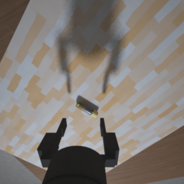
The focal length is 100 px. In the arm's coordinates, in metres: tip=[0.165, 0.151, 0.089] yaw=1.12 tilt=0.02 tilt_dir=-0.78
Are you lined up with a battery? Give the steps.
Battery: pixel (86, 109)
Where the gripper would land: (84, 111)
Gap right in the image ≈ 0.005 m
Gap up in the image ≈ 0.007 m
Image right, in the arm's axes = (cos(yaw), sin(yaw)) = (cos(1.12), sin(1.12)) = (0.436, 0.900)
Image up, in the arm's axes = (-sin(yaw), cos(yaw)) = (-0.900, 0.436)
Move = gap right * image right + gap up * image up = 0.005 * (0.436, 0.900) + 0.007 * (-0.900, 0.436) = (-0.004, 0.008) m
New position = tip + move = (0.165, 0.151) + (-0.004, 0.008) = (0.161, 0.159) m
Distance to move = sqrt((-0.004)^2 + 0.008^2) = 0.009 m
Lined up (within 0.02 m)? 0.009 < 0.02, so yes
